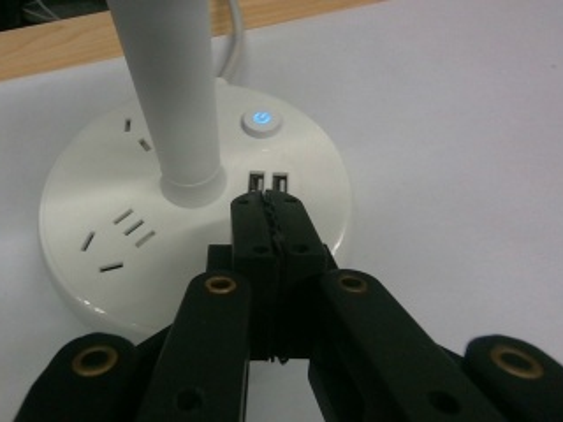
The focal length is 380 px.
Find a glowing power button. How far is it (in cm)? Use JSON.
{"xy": [261, 118], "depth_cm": 15.7}
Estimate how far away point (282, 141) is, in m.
0.153
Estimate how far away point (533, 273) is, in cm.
14.9
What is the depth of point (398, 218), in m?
0.165
